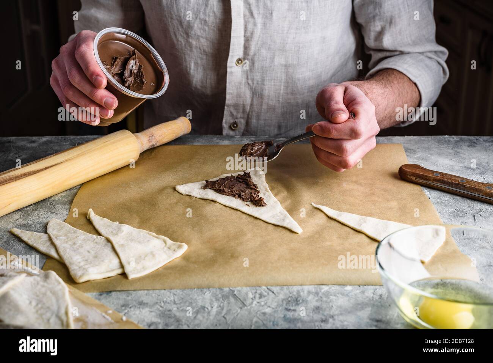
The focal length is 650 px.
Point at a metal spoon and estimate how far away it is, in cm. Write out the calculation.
Position in the image: (299, 137)
Endpoints: (266, 155), (353, 113)
Apparent size = sqrt((353 - 266)**2 + (155 - 113)**2) = 97 px
True size ~ 11.6 cm
Depth = focal length * true size / apparent size = 650 * 11.6 / 97 = 77.7 cm
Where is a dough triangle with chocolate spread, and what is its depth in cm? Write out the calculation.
Position in the image: (243, 196)
Endpoints: (177, 185), (302, 230)
Apparent size = sqrt((302 - 177)**2 + (230 - 185)**2) = 133 px
True size ~ 14.7 cm
Depth = focal length * true size / apparent size = 650 * 14.7 / 133 = 71.8 cm
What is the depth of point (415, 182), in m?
0.730
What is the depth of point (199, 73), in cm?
88.1
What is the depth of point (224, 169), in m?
0.785
